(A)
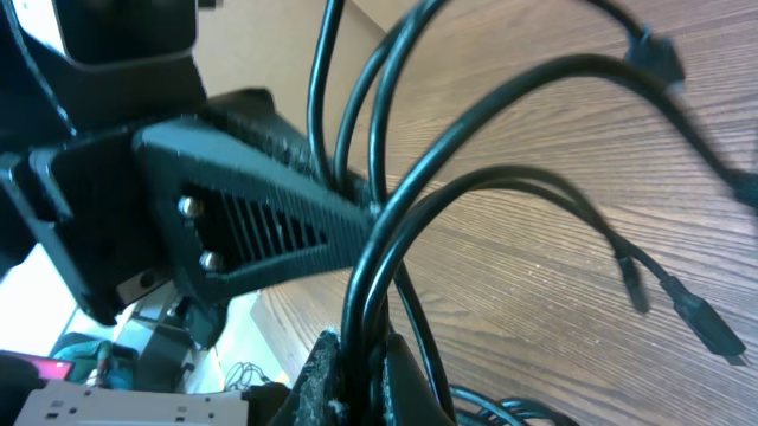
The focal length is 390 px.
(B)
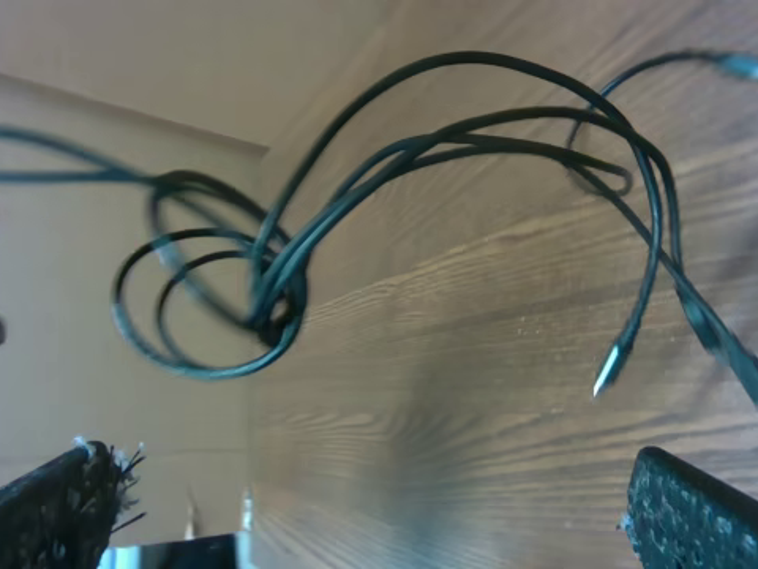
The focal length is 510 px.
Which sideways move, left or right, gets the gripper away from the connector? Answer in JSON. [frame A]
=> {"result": "left"}
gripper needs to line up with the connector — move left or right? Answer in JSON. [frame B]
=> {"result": "right"}
